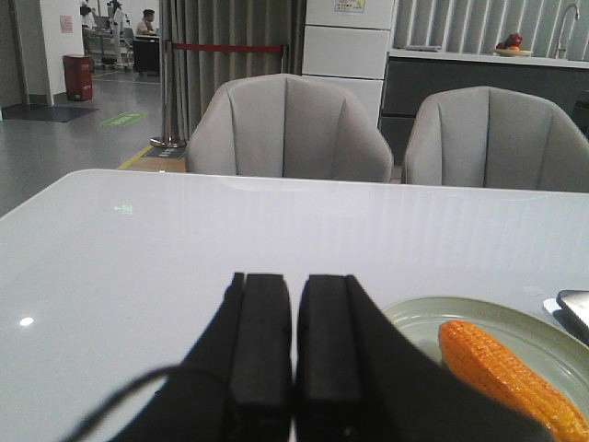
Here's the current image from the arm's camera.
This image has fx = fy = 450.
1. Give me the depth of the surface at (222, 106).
1092 millimeters
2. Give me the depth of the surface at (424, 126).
1137 millimeters
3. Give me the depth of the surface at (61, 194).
740 millimeters
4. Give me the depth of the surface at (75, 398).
343 millimeters
